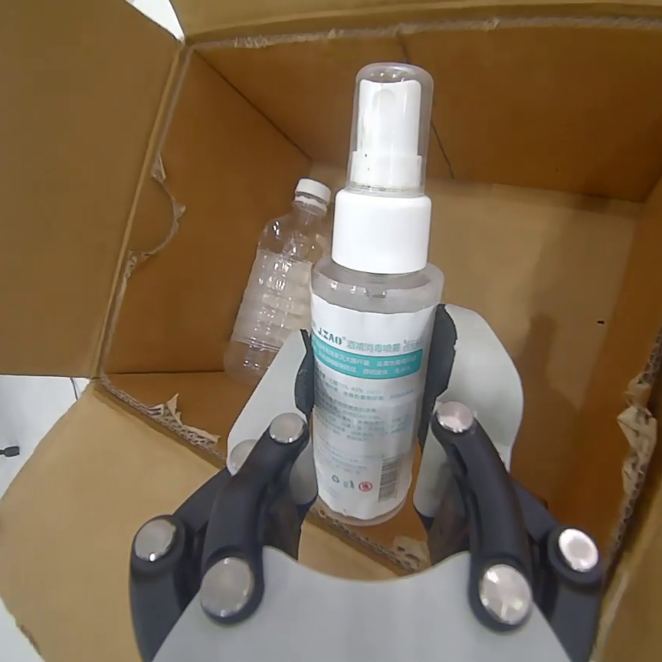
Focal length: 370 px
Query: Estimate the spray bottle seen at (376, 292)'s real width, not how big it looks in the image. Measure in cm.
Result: About 3.7 cm
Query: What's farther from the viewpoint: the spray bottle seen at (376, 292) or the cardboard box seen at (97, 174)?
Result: The cardboard box
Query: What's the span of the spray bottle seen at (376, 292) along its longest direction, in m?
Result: About 0.139 m
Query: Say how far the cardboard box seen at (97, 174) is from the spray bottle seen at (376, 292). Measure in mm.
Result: About 208 mm
